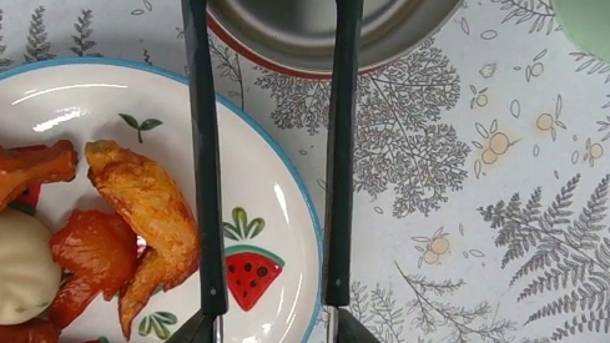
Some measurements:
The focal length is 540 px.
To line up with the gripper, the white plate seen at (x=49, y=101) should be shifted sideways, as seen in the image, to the right.
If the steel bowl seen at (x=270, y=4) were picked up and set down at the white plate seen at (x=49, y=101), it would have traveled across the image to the left.
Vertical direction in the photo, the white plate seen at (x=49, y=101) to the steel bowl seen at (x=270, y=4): up.
